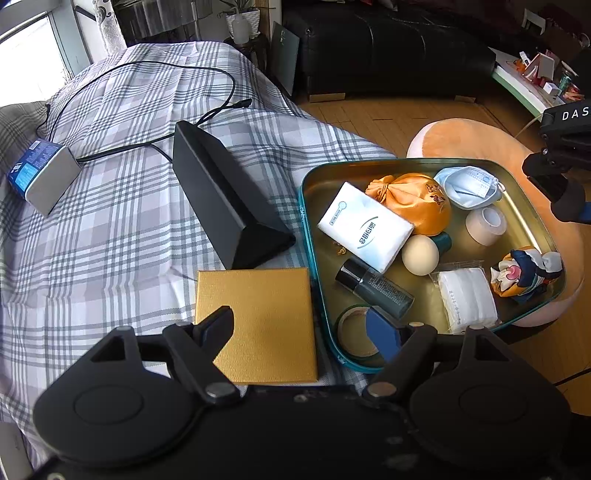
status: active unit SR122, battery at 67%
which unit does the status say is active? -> unit SR122
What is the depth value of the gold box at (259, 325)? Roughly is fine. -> About 18 cm.
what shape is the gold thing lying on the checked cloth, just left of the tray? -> a flat square
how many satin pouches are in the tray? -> there's one satin pouch in the tray.
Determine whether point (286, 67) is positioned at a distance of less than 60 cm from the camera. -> No.
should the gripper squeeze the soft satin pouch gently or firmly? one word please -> gently
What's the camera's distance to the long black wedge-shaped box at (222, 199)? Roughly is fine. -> About 20 cm.
